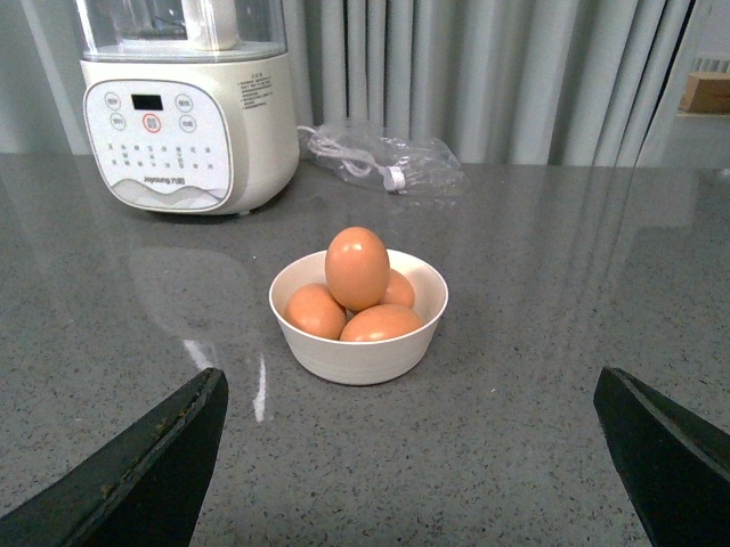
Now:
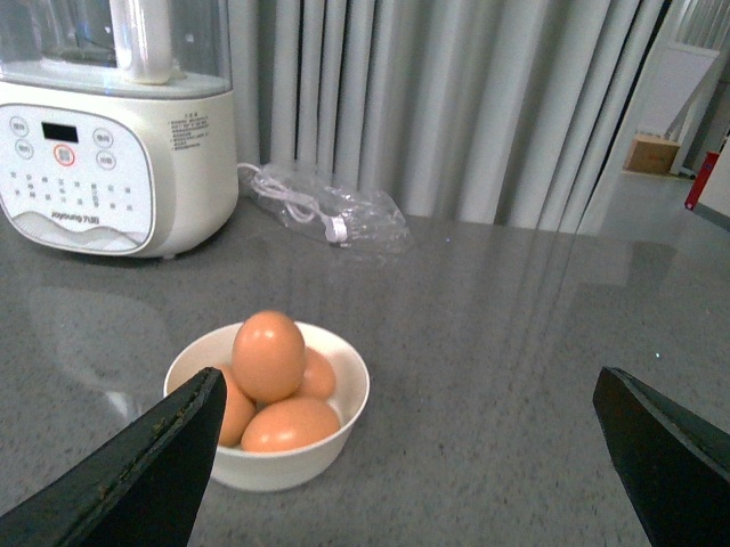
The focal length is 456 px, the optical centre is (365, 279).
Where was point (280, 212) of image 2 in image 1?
[338, 168]
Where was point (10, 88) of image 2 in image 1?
[103, 67]
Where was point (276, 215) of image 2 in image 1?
[335, 172]
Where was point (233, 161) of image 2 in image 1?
[293, 120]
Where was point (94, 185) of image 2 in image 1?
[178, 148]
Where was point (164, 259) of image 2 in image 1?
[241, 215]
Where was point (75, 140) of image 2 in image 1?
[160, 108]
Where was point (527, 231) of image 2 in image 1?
[583, 169]
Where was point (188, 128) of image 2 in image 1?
[255, 87]
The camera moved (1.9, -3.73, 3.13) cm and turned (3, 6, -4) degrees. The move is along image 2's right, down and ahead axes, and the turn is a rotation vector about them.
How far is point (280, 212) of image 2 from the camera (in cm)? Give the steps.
In image 1: (338, 168)
Lens distortion: small
Corrected for the turn = (338, 168) rotated by (-3, -6, 4) degrees = (297, 189)
Shift in y = 189 − 212 = -23 px
Pixels from centre = 189 − 279 = -90 px
Depth = (focal length × move down − pixels from centre × move ahead) / shift = (456 × (-3.73) − (-90) × 3.13) / (-23) = (-1700.88 − (-281.7)) / (-23) = -1419.18 / (-23) = 61.7 cm
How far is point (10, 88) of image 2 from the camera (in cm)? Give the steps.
In image 1: (103, 67)
Lens distortion: small
Corrected for the turn = (103, 67) rotated by (-3, -6, 4) degrees = (59, 62)
Shift in x = 59 − 10 = 49 px
Pixels from centre = 59 − 365 = -306 px
Depth = (focal length × move right − pixels from centre × move ahead) / shift = (456 × 1.9 − (-306) × 3.13) / 49 = (866.4 − (-957.78)) / 49 = 1824.18 / 49 = 37.2 cm
